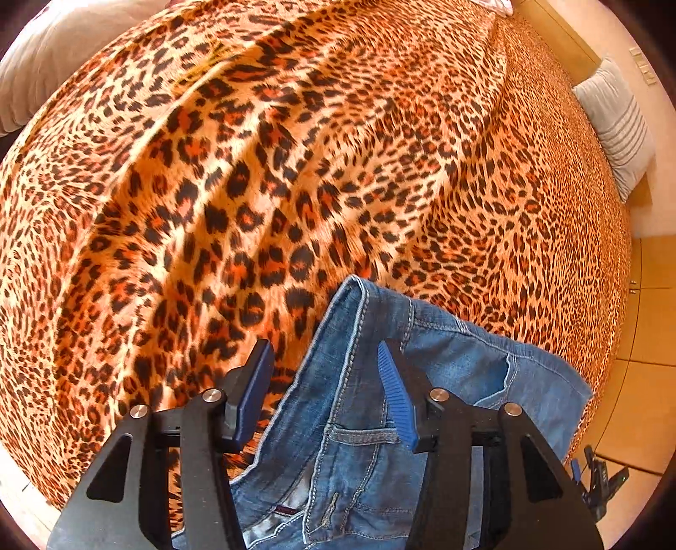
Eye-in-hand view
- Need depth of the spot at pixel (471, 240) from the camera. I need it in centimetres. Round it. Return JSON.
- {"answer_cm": 21}
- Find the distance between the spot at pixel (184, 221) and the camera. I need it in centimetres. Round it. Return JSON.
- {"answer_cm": 14}
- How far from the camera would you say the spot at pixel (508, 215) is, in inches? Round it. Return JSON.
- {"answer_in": 9}
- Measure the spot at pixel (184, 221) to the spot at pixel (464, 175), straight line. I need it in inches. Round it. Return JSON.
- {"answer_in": 9}
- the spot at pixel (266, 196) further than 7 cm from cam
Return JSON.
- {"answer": true}
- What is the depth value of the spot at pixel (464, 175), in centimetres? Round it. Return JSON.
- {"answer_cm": 21}
